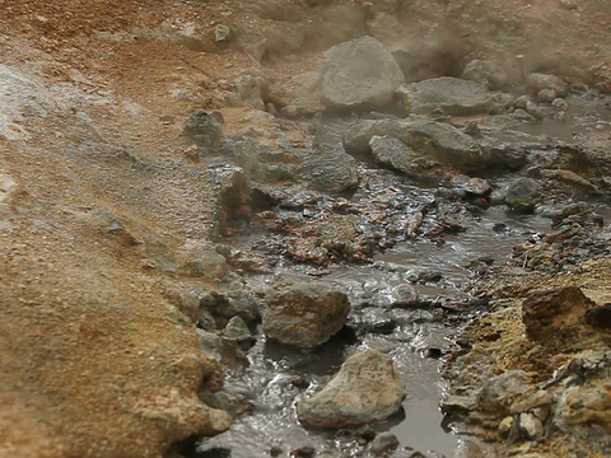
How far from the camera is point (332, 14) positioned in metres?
8.80

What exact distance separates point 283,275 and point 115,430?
1.99 metres

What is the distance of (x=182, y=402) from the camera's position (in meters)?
3.61

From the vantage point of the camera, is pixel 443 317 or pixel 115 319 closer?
pixel 115 319

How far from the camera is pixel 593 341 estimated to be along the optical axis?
3956 mm

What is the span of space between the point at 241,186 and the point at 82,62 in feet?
6.49

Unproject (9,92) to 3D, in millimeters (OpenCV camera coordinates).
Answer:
(-2063, -955, 5800)

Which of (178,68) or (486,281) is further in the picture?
(178,68)

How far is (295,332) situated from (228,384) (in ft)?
1.70

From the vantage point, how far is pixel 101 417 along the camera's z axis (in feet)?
11.1

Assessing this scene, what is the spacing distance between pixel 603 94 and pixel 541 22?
1246 mm

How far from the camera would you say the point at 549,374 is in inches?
154

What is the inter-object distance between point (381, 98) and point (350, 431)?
4.84 meters

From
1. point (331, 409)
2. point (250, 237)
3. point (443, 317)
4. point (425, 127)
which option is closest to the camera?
point (331, 409)

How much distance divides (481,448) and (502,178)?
138 inches

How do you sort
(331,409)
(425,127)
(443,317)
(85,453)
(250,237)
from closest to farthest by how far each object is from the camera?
(85,453), (331,409), (443,317), (250,237), (425,127)

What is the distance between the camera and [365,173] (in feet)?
22.2

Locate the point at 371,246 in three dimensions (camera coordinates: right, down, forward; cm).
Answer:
(45, 12, 559)

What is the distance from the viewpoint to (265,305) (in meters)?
4.61

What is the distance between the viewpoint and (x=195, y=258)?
197 inches

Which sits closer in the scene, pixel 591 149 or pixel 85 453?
pixel 85 453

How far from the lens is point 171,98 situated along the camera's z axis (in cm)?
699

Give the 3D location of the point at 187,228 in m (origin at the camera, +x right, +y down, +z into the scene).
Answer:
(-0.76, 0.00, 5.36)
